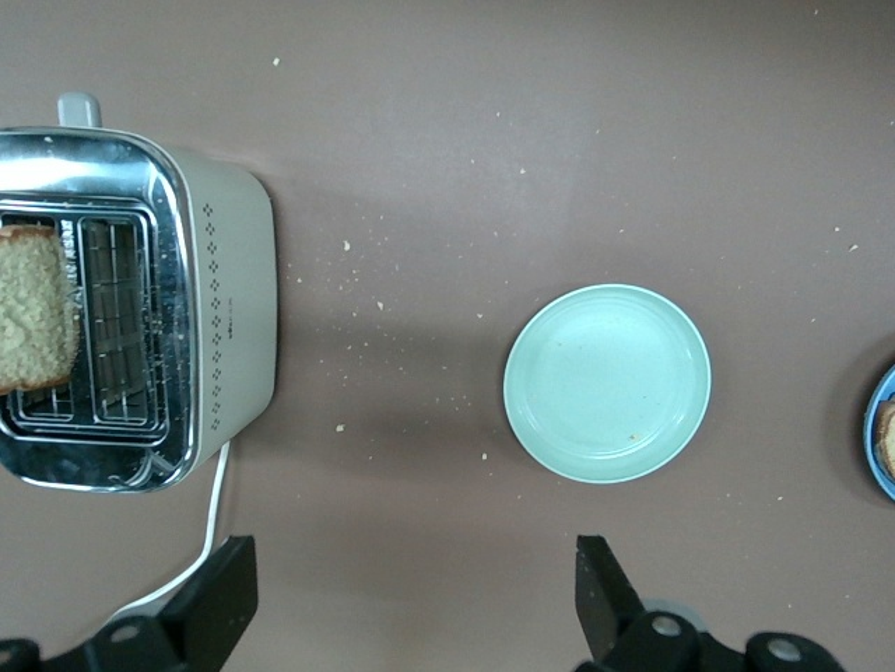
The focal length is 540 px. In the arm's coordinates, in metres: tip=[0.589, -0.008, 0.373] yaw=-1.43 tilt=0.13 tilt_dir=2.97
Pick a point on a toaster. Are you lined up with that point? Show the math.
Toaster: pixel (162, 227)
Where the gripper would land: (457, 323)
Gap right in the picture ≈ -0.182 m
Gap up in the picture ≈ 0.097 m
Picture right, in the arm's axes = (cos(yaw), sin(yaw)) = (cos(-1.43), sin(-1.43)) = (0.140, -0.990)
Picture up, in the arm's axes = (-sin(yaw), cos(yaw)) = (0.990, 0.140)
Move = gap right · picture right + gap up · picture up = -0.182 · (0.140, -0.990) + 0.097 · (0.990, 0.140) = (0.071, 0.194) m
Goal = tip + move = (0.589, -0.008) + (0.071, 0.194) = (0.660, 0.186) m
Length of the move = √(0.071² + 0.194²) = 0.207 m
Lined up (within 0.02 m)? 0.207 ≥ 0.02, so no
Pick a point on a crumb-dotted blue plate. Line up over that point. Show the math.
Crumb-dotted blue plate: pixel (607, 377)
Where the gripper would land: (457, 323)
Gap right in the picture ≈ 0.148 m
Gap up in the picture ≈ -0.055 m
Picture right, in the arm's axes = (cos(yaw), sin(yaw)) = (cos(-1.43), sin(-1.43)) = (0.140, -0.990)
Picture up, in the arm's axes = (-sin(yaw), cos(yaw)) = (0.990, 0.140)
Move = gap right · picture right + gap up · picture up = 0.148 · (0.140, -0.990) + (-0.055) · (0.990, 0.140) = (-0.034, -0.154) m
Goal = tip + move = (0.589, -0.008) + (-0.034, -0.154) = (0.555, -0.162) m
Length of the move = √((-0.034)² + (-0.154)²) = 0.158 m
Lined up before moving (within 0.02 m)? 0.158 ≥ 0.02, so no
